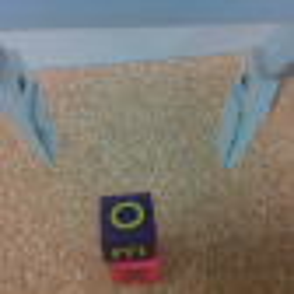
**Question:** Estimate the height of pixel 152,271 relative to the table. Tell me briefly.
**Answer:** It's 2.1 centimeters up.

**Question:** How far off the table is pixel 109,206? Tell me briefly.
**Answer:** Its height is 7.0 centimeters.

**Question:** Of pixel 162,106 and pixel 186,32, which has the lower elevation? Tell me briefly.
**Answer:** It's pixel 162,106.

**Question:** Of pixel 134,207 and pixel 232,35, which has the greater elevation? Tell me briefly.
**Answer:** It's pixel 134,207.

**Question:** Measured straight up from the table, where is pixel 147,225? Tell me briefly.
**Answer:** It's 7.0 centimeters up.

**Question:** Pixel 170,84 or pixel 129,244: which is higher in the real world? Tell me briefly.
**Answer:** Pixel 129,244 is higher.

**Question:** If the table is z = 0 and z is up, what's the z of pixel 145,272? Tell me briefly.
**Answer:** It's 1.9 centimeters up.

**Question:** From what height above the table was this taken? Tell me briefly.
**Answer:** The camera is at 28.3 centimeters.

